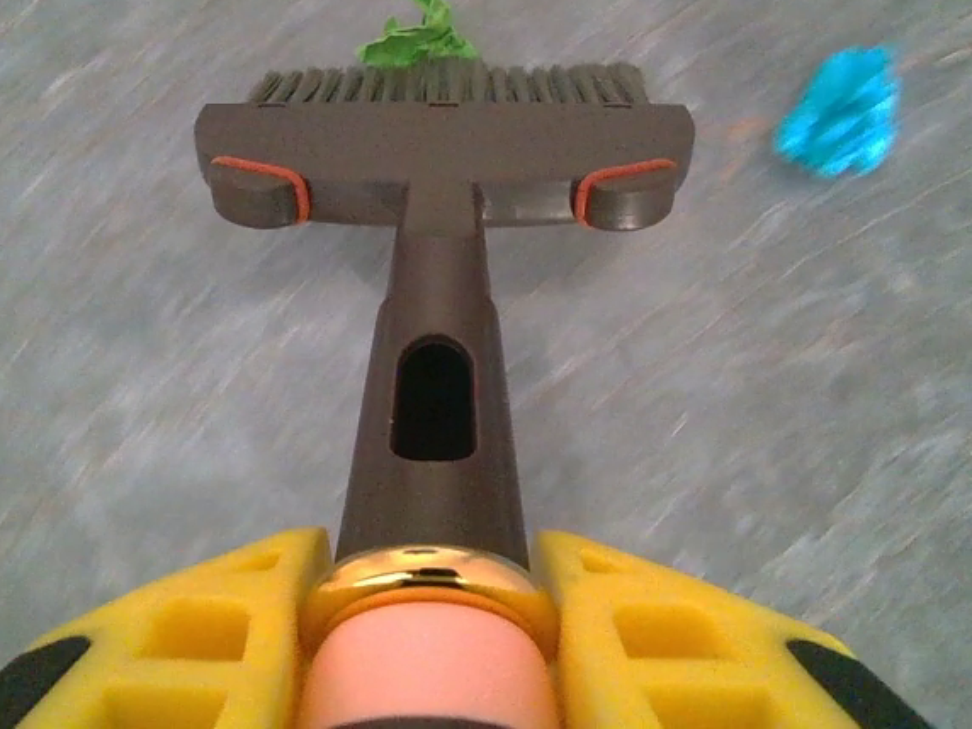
1. If a printed copy of the photo were rotated by 180 degrees once, where would the blue scrap seen at [842, 109] be, left or right?
Left.
2. Would shifting the blue scrap seen at [842, 109] to the right, in the camera's view, reduce its clearance from the green scrap seen at [420, 33]?
No.
